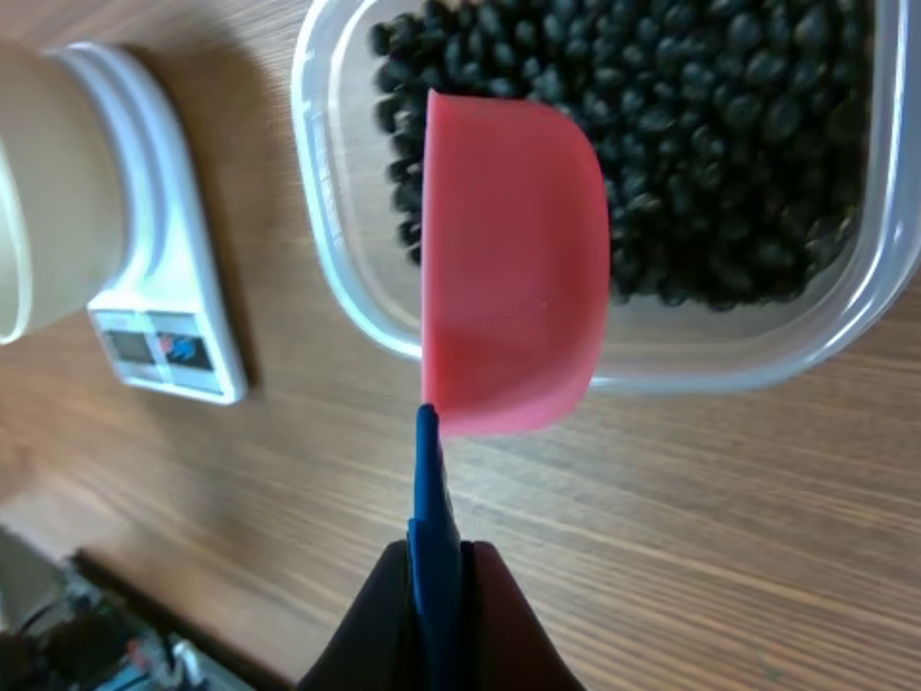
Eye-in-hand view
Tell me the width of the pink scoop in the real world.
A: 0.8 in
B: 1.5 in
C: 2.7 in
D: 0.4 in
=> B
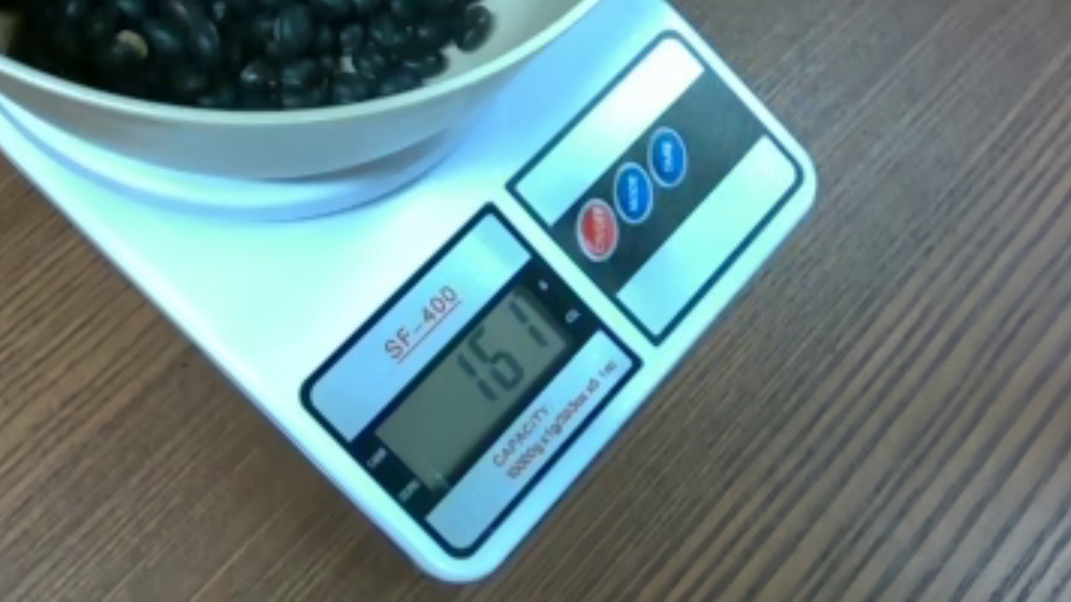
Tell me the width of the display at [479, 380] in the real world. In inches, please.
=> 0.8 in
